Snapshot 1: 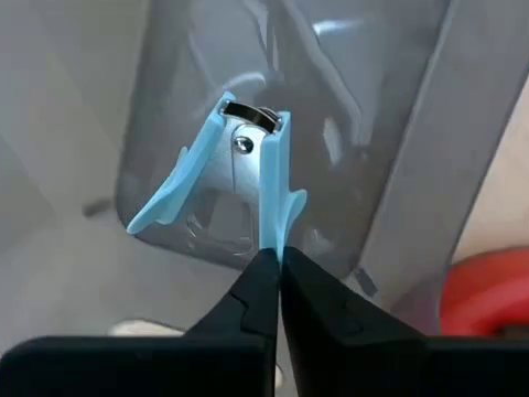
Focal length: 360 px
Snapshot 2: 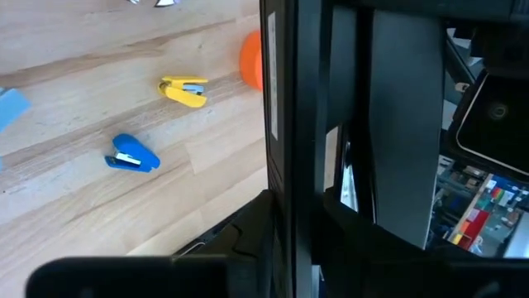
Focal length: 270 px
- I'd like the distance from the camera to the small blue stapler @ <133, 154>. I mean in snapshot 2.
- About 21.5 cm.
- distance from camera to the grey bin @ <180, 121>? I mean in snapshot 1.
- About 16.3 cm.
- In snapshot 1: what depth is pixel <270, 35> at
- About 15.5 cm.
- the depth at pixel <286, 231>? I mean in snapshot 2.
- About 8.1 cm.
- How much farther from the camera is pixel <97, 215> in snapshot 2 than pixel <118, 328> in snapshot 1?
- 4.9 cm.
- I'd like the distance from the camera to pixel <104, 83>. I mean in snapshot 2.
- About 19.4 cm.
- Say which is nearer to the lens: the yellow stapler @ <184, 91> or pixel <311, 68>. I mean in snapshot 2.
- Pixel <311, 68>.
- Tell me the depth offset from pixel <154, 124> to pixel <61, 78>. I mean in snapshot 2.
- About -5.8 cm.
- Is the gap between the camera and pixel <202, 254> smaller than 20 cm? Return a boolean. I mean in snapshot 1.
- True
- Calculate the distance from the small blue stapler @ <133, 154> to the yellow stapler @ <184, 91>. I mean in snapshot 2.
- About 6.6 cm.
